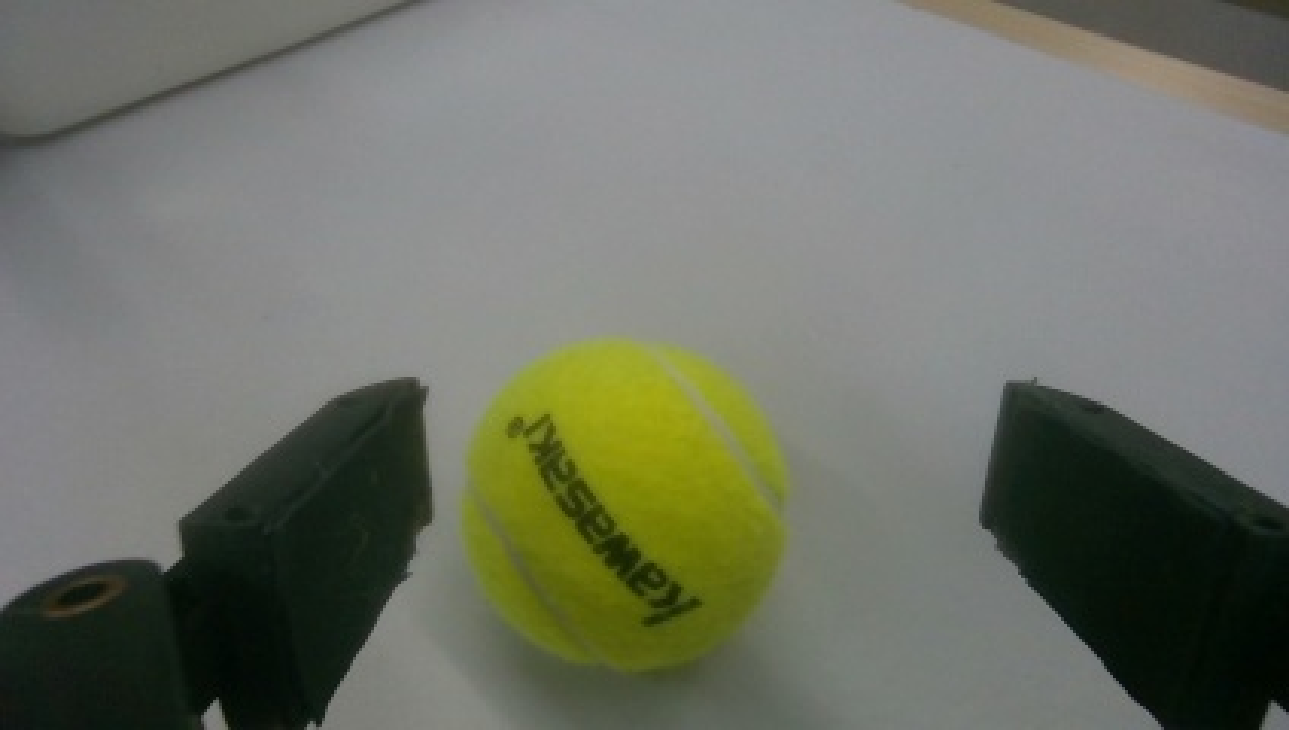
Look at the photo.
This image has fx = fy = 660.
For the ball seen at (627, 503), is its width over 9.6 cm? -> no
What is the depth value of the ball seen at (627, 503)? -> 0.109 m
